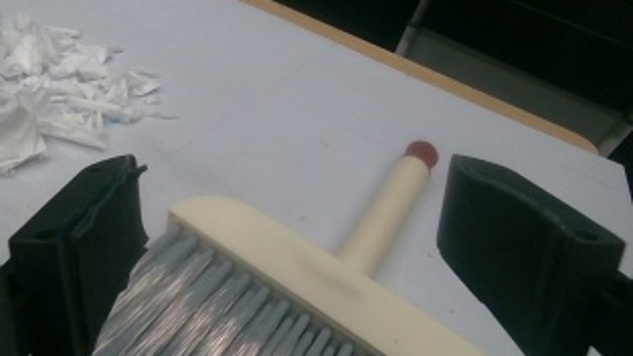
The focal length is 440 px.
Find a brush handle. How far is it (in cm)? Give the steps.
Position in the image: (371, 239)
Edges: (376, 196), (406, 216)
Apparent size = √((406 - 376)² + (216 - 196)²) = 36 px
True size ≈ 2.1 cm
Distance = focal length · true size / apparent size = 440 · 2.1 / 36 = 25.7 cm
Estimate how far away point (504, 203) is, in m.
0.080
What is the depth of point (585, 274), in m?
0.068
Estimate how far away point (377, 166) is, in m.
0.303
